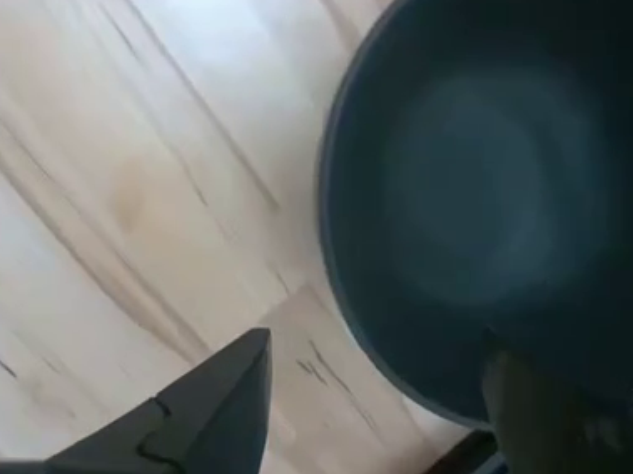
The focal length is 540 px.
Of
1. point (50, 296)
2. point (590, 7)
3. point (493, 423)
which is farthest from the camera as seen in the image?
point (50, 296)

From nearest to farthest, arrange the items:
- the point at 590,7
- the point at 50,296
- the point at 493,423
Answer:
the point at 493,423, the point at 590,7, the point at 50,296

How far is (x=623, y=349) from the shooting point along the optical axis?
0.189 meters

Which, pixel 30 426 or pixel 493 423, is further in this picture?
pixel 30 426

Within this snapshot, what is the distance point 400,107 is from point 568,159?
0.232 ft

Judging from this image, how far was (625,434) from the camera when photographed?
2.50 inches

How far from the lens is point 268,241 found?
217mm

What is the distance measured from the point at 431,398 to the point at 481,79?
118mm

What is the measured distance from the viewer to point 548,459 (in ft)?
0.264

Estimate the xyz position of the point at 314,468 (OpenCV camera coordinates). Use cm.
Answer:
(-0.1, 10.1, 23.3)

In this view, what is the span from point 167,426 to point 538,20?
17.9 cm

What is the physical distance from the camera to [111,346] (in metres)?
0.207

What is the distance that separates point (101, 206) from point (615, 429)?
0.595 feet

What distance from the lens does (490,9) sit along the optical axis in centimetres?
17.6

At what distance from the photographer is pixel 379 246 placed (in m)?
0.201

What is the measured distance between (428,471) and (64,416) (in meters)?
0.159

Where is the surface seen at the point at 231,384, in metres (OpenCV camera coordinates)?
(-0.012, 0.021, 0.077)

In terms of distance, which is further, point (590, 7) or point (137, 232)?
point (137, 232)

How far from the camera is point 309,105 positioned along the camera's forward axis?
0.214 metres

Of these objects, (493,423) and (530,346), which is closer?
(493,423)

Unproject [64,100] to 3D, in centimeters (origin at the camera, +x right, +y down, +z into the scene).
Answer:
(-8.9, -4.8, 19.4)

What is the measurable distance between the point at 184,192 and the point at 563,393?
16.1 cm

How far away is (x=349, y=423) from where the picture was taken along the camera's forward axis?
23.5 centimetres
